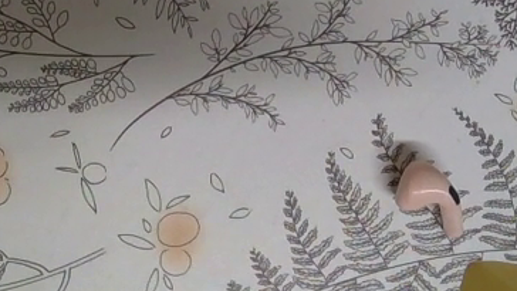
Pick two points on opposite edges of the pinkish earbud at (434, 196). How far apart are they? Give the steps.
Physical span ~ 2.3 cm
Opposite edges: (400, 176), (461, 212)
Apparent span = sqrt((461 - 400)**2 + (212 - 176)**2) = 71 px
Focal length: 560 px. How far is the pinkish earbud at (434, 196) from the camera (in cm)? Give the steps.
Distance = focal length * physical span / apparent span = 560 * 2.3 / 71 = 18.1 cm
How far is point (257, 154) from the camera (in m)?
0.17
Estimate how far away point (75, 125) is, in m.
0.16
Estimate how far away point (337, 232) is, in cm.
17.8
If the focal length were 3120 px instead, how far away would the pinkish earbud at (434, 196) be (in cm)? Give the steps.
Distance = focal length * physical span / apparent span = 3120 * 2.3 / 71 = 101.1 cm
